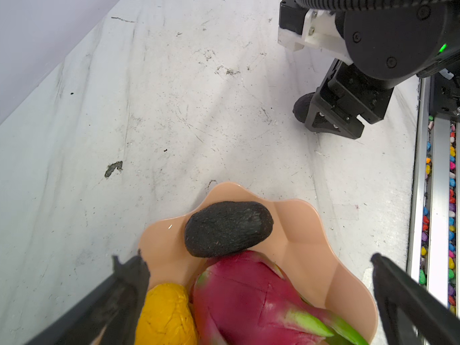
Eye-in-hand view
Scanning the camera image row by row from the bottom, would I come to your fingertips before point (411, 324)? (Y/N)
N
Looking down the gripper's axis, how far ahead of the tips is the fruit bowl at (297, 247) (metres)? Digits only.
0.119
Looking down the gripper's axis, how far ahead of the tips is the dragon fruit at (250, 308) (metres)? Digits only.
0.048
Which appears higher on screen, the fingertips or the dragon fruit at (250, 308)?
the fingertips
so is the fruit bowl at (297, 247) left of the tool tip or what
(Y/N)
N
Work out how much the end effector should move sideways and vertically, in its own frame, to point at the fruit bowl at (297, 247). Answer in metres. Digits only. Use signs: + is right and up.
0.043, -0.128
